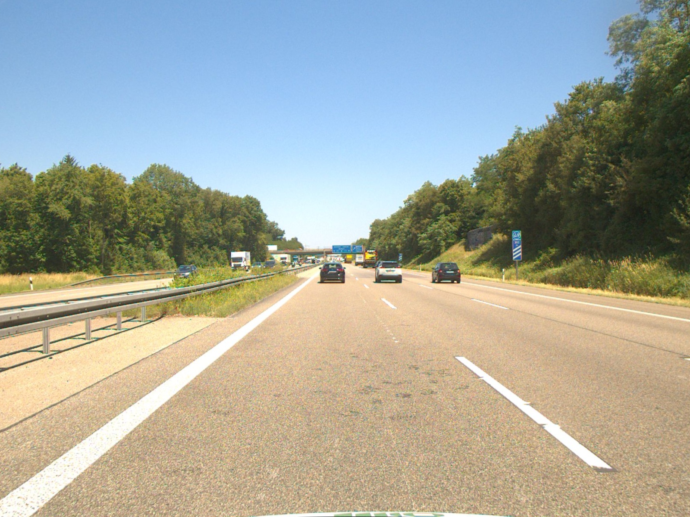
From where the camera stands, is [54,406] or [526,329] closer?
[54,406]

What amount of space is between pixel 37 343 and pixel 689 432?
11.3 meters

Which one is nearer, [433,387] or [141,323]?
[433,387]

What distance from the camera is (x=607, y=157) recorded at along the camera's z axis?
4652 cm

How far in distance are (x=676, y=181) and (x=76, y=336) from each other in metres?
32.7

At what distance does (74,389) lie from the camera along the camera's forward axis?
27.0 ft

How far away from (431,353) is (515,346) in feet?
6.44

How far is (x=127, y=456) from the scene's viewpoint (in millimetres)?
5490

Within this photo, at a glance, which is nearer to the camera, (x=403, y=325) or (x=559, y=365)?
(x=559, y=365)

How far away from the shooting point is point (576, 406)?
23.9 ft

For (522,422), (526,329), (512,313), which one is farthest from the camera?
(512,313)

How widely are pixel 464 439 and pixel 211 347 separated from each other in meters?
7.18

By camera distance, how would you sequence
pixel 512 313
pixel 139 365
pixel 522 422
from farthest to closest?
pixel 512 313
pixel 139 365
pixel 522 422

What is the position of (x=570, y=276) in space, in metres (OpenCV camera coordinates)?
(14.06, 1.06, 43.35)

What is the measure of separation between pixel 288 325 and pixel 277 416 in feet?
31.5

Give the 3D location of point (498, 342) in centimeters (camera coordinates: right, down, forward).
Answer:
(292, 153, 1321)

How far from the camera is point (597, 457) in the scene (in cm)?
544

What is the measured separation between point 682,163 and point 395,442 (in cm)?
3556

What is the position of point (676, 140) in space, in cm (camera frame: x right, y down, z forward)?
(1744, -592, 3642)

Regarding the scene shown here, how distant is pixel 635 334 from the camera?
14.7 meters

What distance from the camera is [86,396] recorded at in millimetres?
7796

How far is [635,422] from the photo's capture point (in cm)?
667

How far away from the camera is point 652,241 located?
40384 mm
